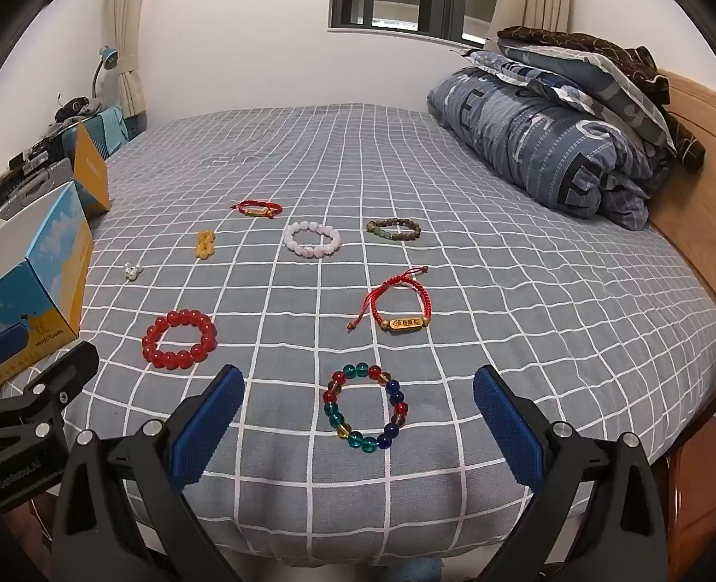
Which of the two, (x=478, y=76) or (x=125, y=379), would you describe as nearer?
(x=125, y=379)

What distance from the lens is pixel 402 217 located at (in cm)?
39.8

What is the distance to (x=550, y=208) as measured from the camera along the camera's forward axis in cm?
51.6

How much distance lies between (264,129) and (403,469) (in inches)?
42.41

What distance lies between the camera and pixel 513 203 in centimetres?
49.1

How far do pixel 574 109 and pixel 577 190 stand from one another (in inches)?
7.80

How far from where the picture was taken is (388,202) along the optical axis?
1.453 ft

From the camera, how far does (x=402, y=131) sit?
34.72 inches

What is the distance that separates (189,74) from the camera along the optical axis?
0.858 meters

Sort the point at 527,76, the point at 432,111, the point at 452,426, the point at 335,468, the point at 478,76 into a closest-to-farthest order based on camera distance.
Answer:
the point at 335,468 → the point at 452,426 → the point at 527,76 → the point at 478,76 → the point at 432,111

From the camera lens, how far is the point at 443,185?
539 mm

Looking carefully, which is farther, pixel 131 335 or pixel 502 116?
pixel 502 116

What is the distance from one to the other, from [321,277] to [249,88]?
120.3 cm

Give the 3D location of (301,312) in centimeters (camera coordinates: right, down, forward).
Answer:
(-5.1, 1.9, 25.2)

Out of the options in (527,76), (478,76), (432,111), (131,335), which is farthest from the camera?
(432,111)

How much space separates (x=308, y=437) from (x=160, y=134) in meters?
1.346

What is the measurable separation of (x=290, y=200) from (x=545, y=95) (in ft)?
2.011

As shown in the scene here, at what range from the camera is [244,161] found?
630 mm

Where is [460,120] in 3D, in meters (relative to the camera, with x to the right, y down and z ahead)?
(0.342, -0.569, 0.779)

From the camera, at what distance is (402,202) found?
0.442 meters

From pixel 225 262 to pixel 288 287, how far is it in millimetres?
90

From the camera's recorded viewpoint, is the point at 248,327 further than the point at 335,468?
Yes

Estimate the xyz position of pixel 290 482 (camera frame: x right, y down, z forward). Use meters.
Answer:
(-0.042, 0.118, 0.142)
